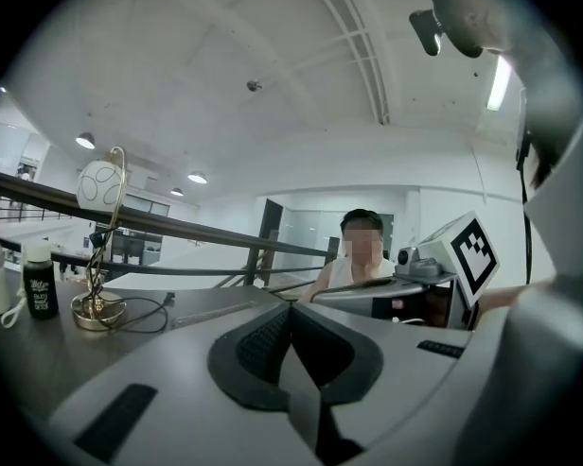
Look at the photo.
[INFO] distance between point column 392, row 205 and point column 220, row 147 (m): 4.68
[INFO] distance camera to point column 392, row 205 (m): 3.12
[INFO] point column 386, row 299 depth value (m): 0.09
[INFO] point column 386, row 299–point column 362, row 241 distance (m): 0.55
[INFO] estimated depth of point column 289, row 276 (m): 4.17
